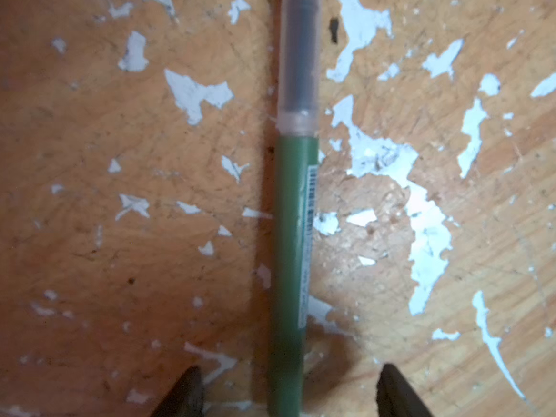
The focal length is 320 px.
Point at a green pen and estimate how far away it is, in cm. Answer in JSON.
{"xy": [299, 73], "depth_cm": 8.1}
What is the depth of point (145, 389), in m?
0.095
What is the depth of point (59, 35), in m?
0.077
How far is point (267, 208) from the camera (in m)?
0.094
